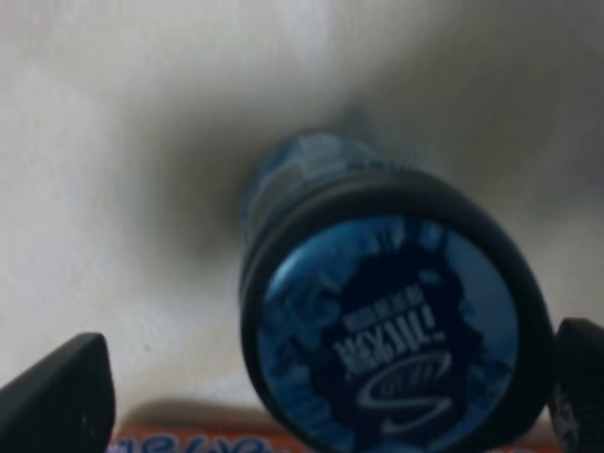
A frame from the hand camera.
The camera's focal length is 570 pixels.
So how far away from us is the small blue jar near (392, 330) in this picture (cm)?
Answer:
8.7
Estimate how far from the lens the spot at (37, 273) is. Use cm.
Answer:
15.9
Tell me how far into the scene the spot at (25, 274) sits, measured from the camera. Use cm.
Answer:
15.8
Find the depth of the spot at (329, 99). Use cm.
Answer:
15.6
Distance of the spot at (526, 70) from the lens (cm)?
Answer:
16.2
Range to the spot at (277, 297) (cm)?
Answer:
8.7
